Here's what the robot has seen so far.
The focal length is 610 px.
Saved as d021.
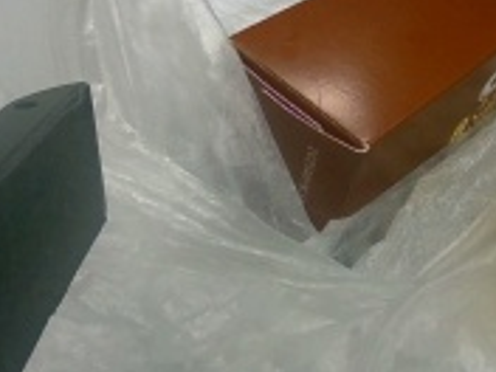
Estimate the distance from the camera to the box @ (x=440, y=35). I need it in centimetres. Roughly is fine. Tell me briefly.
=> Depth: 16 cm.
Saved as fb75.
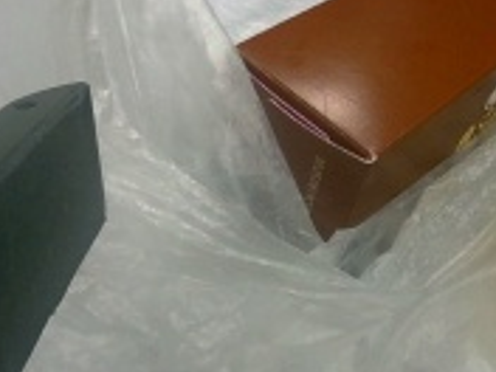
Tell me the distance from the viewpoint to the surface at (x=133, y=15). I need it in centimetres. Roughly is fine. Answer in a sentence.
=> That's 15 cm.
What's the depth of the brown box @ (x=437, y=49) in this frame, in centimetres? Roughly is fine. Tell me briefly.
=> Maybe 16 cm.
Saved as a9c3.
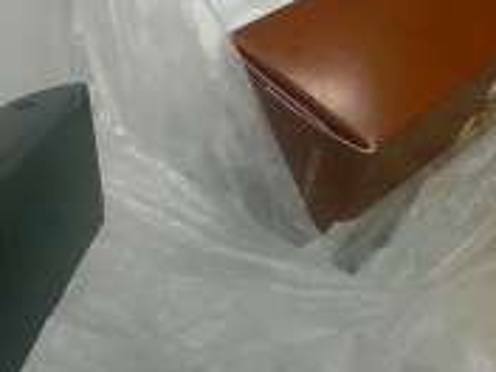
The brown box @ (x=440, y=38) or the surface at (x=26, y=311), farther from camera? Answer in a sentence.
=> I'd go with the brown box @ (x=440, y=38).
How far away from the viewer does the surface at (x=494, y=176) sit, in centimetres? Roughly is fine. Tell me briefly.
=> 15 cm from the camera.
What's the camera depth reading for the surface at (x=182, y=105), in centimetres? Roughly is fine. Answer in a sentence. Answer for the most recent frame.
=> The camera is 15 cm from the surface at (x=182, y=105).
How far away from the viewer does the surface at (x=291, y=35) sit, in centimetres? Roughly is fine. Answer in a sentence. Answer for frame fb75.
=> I'd say 16 cm.
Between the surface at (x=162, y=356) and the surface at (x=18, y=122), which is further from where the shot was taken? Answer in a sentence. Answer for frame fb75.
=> The surface at (x=162, y=356) is further away.
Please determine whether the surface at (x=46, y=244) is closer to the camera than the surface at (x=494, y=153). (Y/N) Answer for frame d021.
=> Y
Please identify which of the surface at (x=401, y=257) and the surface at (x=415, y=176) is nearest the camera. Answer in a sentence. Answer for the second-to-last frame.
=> The closer one is the surface at (x=401, y=257).
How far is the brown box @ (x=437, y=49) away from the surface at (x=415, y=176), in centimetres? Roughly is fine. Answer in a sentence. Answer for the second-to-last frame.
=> That's roughly 3 cm.
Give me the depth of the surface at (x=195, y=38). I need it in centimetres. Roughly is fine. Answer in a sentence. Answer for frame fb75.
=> It's 15 cm away.
